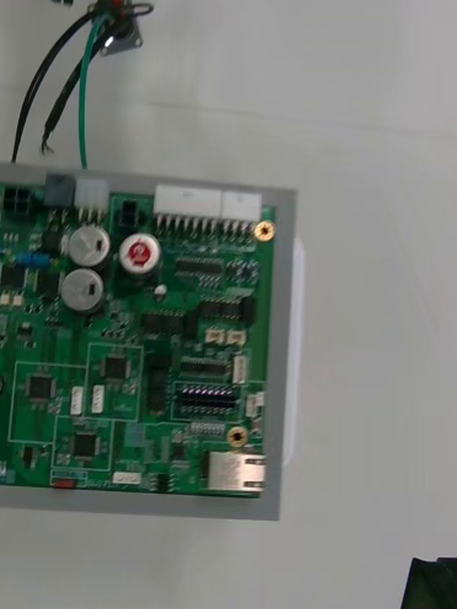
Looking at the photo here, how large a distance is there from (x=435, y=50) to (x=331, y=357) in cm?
28.8

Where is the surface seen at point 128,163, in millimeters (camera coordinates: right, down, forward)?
(-80, -112, 390)

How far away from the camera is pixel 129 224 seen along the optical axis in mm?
223

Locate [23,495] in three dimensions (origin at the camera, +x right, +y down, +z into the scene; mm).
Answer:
(-93, 87, 207)

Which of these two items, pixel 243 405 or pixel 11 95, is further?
pixel 11 95

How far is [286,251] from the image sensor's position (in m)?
0.238

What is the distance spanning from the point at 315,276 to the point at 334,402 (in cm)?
10.0

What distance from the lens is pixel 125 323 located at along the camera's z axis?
224 millimetres

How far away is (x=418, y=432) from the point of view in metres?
0.381

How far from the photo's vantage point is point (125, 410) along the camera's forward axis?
21.9 cm

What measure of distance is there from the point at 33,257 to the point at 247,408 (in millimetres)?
122

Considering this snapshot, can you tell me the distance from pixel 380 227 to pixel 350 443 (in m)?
0.177

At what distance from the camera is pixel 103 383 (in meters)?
0.219

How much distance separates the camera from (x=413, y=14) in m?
0.449

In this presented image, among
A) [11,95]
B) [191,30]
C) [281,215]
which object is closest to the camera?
[281,215]

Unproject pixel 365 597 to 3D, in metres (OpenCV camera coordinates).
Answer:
(0.102, 0.218, 0.350)

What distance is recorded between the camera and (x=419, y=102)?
43.5cm

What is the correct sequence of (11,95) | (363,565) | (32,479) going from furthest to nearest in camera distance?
(11,95)
(363,565)
(32,479)

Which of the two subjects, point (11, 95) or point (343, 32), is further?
point (343, 32)

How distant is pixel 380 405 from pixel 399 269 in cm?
11.2

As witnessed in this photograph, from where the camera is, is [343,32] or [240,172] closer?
[240,172]

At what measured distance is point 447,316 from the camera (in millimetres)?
403

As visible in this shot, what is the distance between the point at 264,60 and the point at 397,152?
136mm
